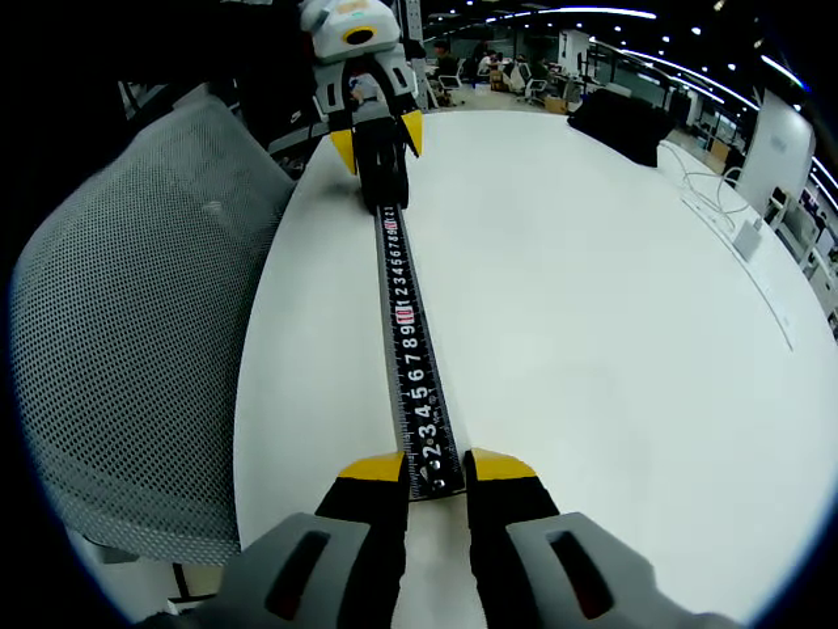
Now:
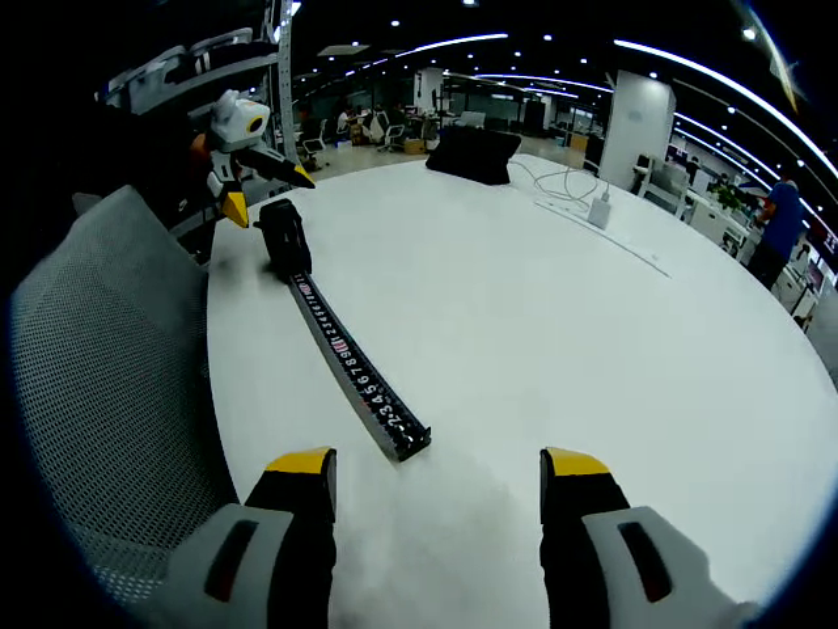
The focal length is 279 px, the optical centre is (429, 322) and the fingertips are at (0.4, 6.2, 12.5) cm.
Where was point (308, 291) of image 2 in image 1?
[393, 230]
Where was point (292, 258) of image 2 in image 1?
[384, 186]
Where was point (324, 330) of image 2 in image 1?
[392, 285]
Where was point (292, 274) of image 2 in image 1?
[381, 205]
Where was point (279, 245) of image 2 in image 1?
[371, 168]
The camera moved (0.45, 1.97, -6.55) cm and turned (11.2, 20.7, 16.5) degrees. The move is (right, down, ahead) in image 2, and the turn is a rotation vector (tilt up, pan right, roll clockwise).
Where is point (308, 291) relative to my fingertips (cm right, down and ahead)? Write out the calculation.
In image 1: (393, 230)
Lens distortion: too large to triangulate
Depth: about 26.4 cm
Right of the camera: about -12.4 cm
Down from the camera: about -3.1 cm
Offset = (right, down, depth) - fingertips = (-12.4, -3.1, 26.4) - (0.4, 6.2, 12.5) = (-12.8, -9.3, 13.9) cm
Between the fingers? no
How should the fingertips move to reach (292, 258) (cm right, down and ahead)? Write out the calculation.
In image 1: (384, 186)
Lens distortion: too large to triangulate
Depth: about 28.0 cm
Right of the camera: about -15.4 cm
Down from the camera: about -7.1 cm
Offset = (right, down, depth) - fingertips = (-15.4, -7.1, 28.0) - (0.4, 6.2, 12.5) = (-15.8, -13.3, 15.5) cm
Between the fingers? no
